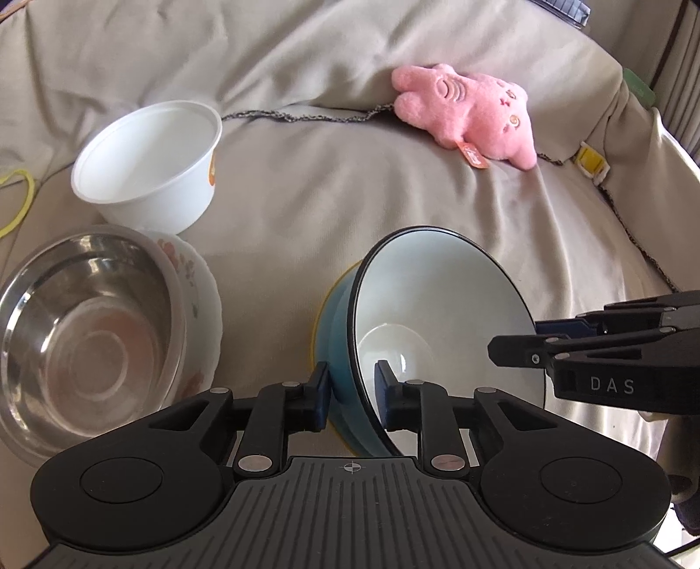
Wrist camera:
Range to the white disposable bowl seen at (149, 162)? 0.259 m.
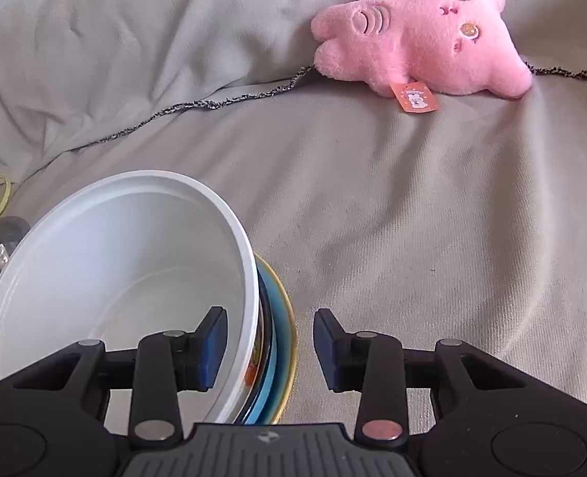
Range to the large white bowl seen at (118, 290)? 0.167 m.
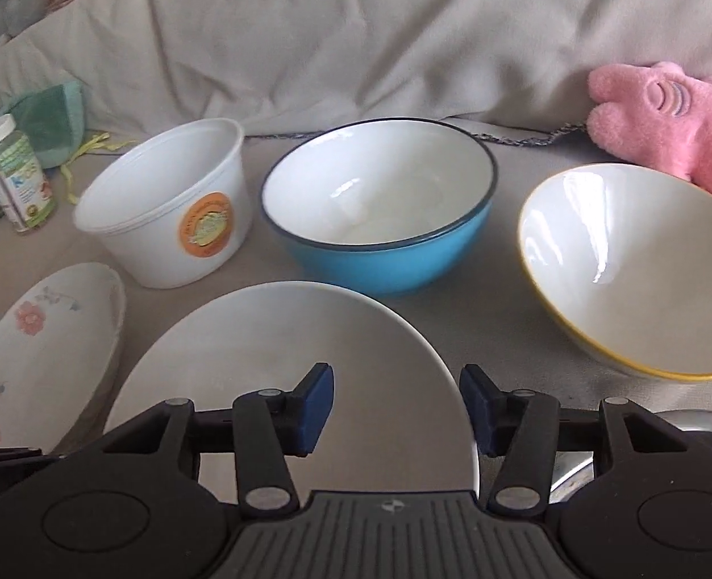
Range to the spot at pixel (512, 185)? 0.324 m.
